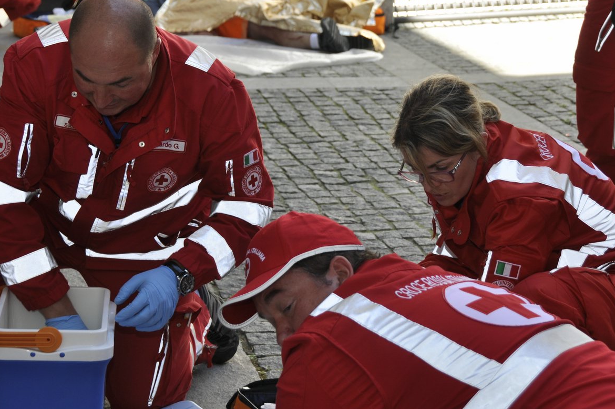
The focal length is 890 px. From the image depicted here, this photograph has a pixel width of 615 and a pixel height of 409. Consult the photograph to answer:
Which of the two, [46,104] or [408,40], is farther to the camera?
[408,40]

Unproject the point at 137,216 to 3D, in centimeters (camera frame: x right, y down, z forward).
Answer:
(-58, 4, 308)

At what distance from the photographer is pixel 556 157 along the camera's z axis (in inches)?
109

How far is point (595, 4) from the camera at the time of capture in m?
4.00

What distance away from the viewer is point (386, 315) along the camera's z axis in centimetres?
184

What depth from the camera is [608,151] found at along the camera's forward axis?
400 cm

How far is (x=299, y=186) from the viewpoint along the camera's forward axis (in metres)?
5.19

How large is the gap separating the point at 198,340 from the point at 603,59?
86.1 inches

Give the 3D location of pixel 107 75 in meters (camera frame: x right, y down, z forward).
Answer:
(-0.60, -0.39, 2.71)

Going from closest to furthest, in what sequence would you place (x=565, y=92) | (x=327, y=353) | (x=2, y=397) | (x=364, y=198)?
(x=327, y=353), (x=2, y=397), (x=364, y=198), (x=565, y=92)

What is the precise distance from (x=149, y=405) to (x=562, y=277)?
1.41 meters

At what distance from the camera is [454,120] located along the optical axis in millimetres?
2651

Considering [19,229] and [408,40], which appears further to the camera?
[408,40]

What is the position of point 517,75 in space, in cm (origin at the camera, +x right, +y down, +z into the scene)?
(182, -112, 767)

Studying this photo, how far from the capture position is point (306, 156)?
571 cm

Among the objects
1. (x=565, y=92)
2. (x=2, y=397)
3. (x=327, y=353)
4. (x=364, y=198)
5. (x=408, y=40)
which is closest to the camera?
(x=327, y=353)

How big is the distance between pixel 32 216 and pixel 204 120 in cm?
63

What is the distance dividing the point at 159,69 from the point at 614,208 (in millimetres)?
1542

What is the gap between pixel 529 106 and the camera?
6826mm

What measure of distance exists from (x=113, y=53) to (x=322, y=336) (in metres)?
1.29

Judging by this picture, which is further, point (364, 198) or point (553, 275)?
point (364, 198)

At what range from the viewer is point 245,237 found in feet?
9.76

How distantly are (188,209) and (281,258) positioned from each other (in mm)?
1153
